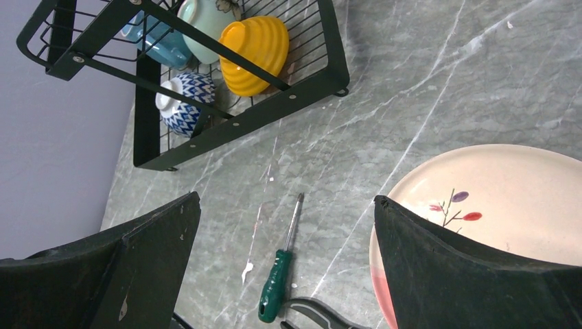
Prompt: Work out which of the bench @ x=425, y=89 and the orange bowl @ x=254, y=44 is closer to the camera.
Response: the bench

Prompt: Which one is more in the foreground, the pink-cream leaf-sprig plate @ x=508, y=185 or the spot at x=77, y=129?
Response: the pink-cream leaf-sprig plate @ x=508, y=185

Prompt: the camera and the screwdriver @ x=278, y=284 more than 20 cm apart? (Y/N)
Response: Y

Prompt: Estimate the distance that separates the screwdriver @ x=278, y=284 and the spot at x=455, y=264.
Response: 31.7 cm

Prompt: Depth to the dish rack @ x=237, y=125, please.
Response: 40.5 cm

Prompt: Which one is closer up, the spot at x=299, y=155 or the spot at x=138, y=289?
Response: the spot at x=138, y=289

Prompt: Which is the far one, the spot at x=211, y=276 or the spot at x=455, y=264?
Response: the spot at x=211, y=276

